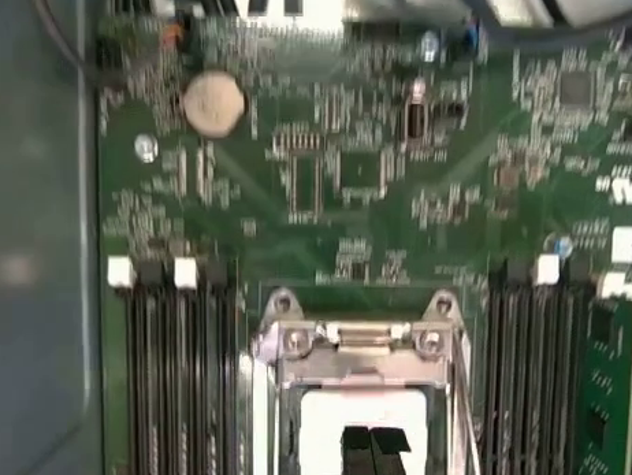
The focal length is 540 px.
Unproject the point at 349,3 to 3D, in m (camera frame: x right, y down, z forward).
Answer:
(0.012, -0.085, 0.198)

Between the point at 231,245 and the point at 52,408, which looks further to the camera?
the point at 231,245

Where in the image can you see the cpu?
(360, 408)

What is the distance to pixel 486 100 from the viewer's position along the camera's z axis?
0.611 feet

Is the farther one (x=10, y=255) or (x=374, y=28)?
(x=374, y=28)

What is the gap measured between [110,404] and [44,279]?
58mm

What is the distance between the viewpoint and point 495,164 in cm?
18.8

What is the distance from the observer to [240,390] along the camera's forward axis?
7.53 inches

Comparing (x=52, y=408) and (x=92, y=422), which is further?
(x=92, y=422)

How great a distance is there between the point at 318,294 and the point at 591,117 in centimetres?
11.5

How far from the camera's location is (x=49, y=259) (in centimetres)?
16.3

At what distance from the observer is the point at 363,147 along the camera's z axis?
0.19 metres

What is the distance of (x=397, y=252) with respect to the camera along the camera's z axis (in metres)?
0.19

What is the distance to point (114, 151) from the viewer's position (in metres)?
0.19

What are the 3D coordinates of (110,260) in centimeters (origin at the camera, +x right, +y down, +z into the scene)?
(-6.4, 0.7, 17.2)

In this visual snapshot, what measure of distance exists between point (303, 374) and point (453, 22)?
0.435 feet

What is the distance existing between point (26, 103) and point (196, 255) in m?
0.07

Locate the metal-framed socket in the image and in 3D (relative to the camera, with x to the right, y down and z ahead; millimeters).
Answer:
(360, 342), at (15, 36, 186)

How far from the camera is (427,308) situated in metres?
0.19
